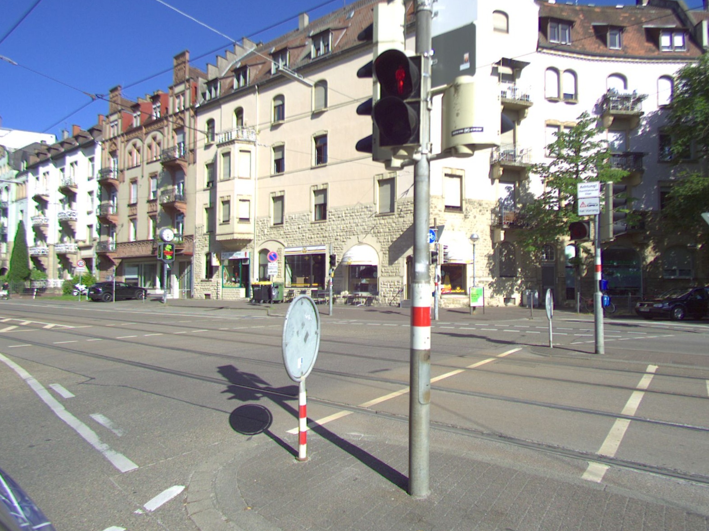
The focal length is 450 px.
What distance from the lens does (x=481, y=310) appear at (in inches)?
943

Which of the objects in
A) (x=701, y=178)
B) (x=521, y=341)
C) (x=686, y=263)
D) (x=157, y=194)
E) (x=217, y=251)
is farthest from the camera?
(x=157, y=194)

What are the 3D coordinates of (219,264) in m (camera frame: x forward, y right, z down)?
(34.03, -10.14, -0.08)

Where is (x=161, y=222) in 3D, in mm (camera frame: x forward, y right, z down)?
(39380, -16815, -3669)

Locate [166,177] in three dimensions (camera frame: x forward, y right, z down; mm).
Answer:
(39054, -16199, -7380)

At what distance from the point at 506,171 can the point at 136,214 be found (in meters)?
33.2

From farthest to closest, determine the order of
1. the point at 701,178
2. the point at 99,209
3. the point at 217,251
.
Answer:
the point at 99,209, the point at 217,251, the point at 701,178

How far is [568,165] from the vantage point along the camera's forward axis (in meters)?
22.8

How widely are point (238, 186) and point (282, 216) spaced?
419 centimetres

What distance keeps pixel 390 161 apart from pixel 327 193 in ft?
83.1

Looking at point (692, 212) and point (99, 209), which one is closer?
point (692, 212)

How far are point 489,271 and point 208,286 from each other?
21212 mm

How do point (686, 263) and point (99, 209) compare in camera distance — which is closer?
point (686, 263)

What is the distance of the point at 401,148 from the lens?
2.94 m

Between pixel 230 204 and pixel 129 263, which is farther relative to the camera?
pixel 129 263

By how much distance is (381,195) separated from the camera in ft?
84.5

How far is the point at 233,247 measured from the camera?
32474mm

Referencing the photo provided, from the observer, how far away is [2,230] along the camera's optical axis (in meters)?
62.4

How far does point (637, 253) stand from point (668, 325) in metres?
12.9

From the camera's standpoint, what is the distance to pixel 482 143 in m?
2.72

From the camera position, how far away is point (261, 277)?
104ft

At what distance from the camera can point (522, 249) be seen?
25.7 meters

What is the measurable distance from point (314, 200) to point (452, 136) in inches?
1046
